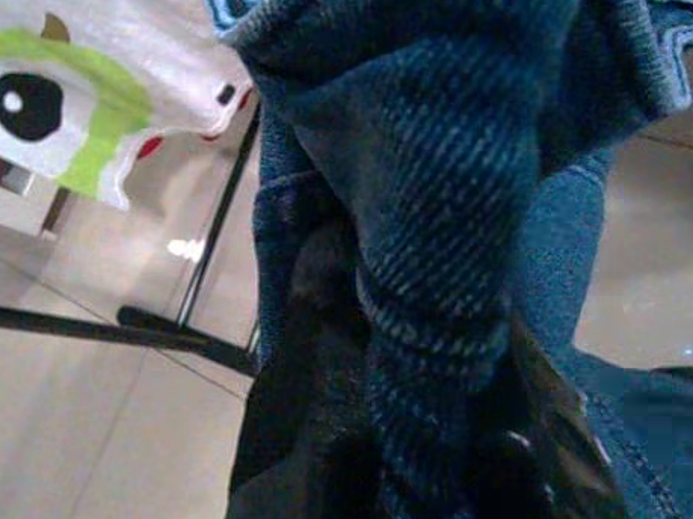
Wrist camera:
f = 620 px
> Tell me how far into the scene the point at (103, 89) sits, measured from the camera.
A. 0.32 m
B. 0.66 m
B
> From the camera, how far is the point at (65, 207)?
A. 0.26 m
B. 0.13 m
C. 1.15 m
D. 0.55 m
C
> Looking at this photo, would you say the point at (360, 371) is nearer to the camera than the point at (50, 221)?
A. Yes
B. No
A
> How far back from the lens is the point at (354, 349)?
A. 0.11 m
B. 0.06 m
B
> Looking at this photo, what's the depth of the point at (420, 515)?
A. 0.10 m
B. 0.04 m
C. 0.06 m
C
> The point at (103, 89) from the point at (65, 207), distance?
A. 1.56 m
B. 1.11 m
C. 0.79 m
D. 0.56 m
D
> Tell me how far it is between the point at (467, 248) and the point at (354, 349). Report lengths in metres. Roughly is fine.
0.02 m
